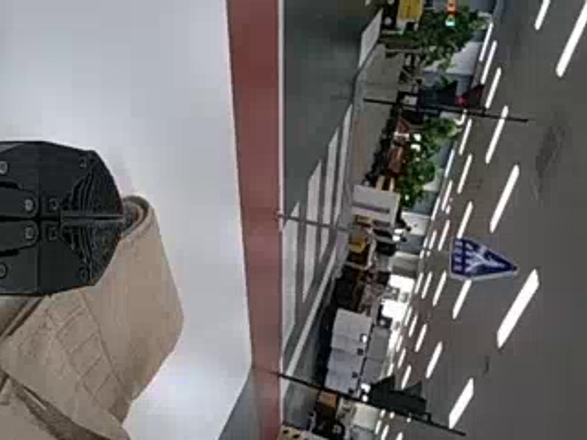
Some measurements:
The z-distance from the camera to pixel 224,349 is 29 in.
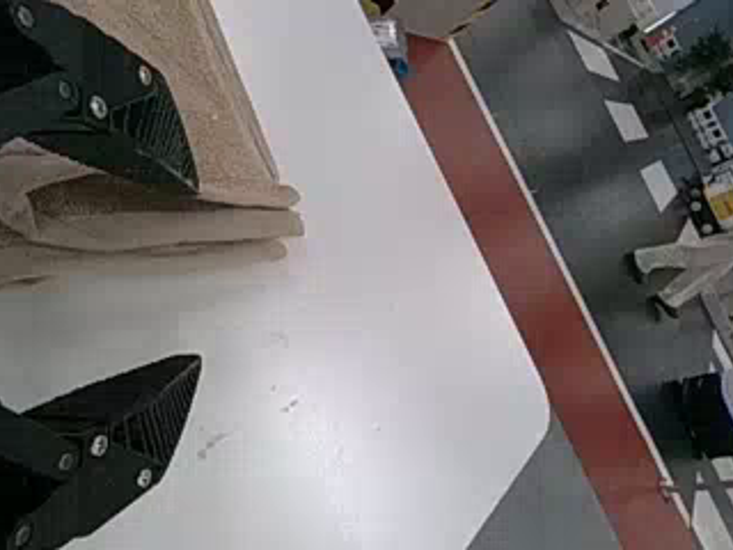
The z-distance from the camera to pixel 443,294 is 16 in.
